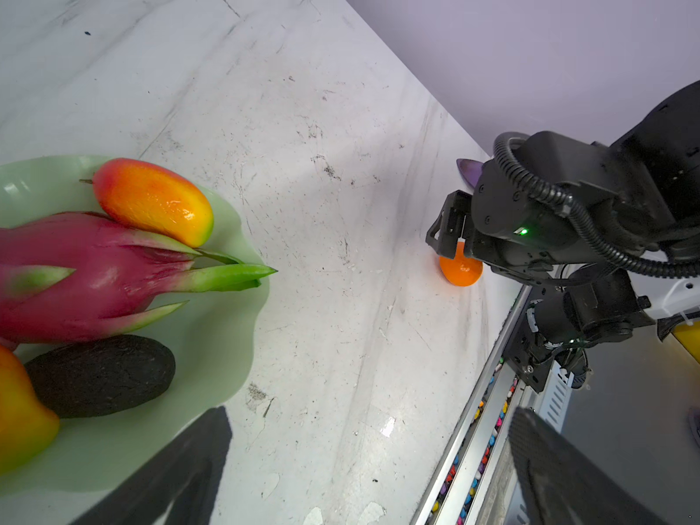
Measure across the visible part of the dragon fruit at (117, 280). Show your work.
True size ~ 7.2 cm
Edges: (116, 223), (118, 334)
Size in the image = sqrt((118 - 116)**2 + (334 - 223)**2) = 111 px
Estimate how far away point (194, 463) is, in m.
0.077
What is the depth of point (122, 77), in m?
0.346
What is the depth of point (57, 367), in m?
0.191
